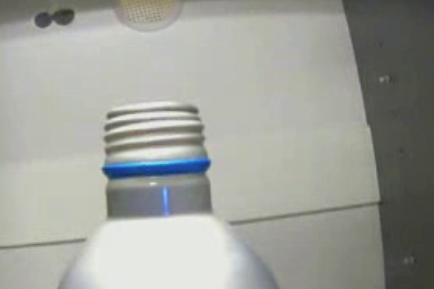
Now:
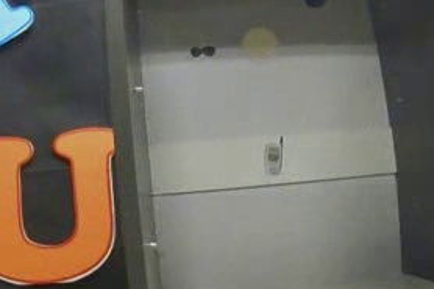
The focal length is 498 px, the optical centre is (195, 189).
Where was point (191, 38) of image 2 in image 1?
[37, 0]
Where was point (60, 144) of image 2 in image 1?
out of view
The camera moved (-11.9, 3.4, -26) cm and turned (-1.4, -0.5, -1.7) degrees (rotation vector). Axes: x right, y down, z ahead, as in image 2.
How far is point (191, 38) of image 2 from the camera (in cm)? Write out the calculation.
Match in image 1: (37, 0)
Lens distortion: too large to triangulate
Depth by eye ≈ 63.5 cm
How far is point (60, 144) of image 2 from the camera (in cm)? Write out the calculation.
Match in image 1: out of view, so can't triangulate
Depth by eye ≈ 80.0 cm
